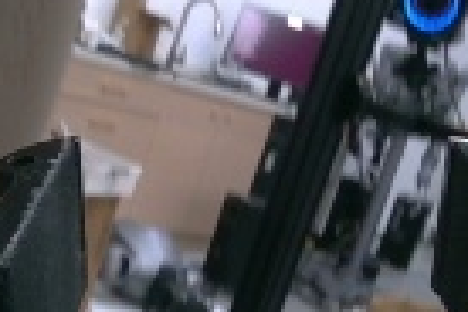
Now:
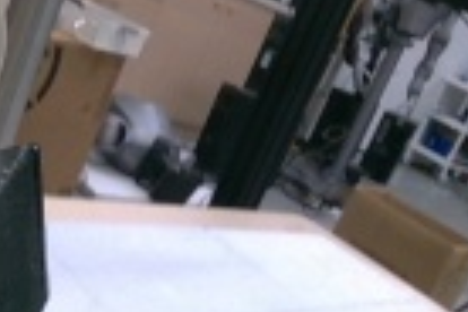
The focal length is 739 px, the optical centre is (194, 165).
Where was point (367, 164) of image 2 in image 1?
[385, 252]
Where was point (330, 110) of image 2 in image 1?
[341, 203]
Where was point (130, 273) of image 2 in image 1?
out of view
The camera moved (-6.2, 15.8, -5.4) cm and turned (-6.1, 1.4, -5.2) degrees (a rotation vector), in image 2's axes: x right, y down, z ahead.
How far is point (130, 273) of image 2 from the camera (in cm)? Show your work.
Match in image 1: out of view, so can't triangulate
Depth by eye ~ 51.6 cm
